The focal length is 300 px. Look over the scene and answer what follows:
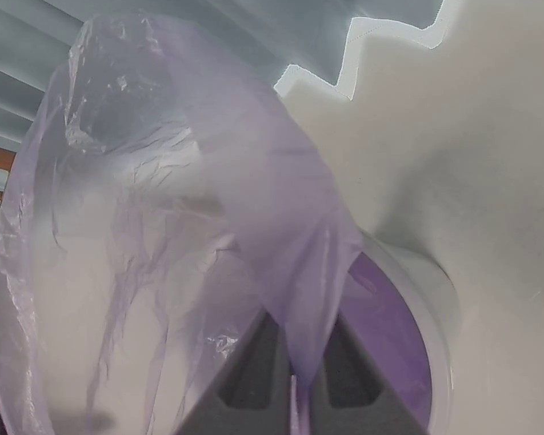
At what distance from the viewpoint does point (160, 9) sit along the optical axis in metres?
0.341

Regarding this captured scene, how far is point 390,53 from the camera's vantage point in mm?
404

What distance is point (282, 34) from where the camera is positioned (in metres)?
0.335

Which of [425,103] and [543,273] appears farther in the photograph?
[425,103]

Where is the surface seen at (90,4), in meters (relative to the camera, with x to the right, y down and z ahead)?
(-0.255, -0.263, 0.293)

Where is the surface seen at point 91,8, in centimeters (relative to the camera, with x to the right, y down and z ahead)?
(-25.4, -26.0, 29.9)

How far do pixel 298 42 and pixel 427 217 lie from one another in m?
0.296

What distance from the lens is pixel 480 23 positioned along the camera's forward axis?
0.993ft

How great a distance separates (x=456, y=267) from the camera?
13.06 inches

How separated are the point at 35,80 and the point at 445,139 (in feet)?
2.295

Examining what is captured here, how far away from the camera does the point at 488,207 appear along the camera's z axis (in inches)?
12.15

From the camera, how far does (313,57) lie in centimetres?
38.6

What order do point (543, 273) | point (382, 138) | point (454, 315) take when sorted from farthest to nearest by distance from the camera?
point (382, 138) > point (454, 315) > point (543, 273)

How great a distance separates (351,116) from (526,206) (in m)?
0.289

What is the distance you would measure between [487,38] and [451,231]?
0.927ft

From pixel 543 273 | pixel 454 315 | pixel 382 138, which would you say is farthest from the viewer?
pixel 382 138

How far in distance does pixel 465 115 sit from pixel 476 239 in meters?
0.166

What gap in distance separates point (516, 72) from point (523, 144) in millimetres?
103

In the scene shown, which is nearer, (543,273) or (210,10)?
(543,273)

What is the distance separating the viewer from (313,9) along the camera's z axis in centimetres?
34.7

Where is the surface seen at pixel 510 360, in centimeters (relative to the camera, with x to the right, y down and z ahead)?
(26.6, 18.5, 27.5)

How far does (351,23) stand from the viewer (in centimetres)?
41.8
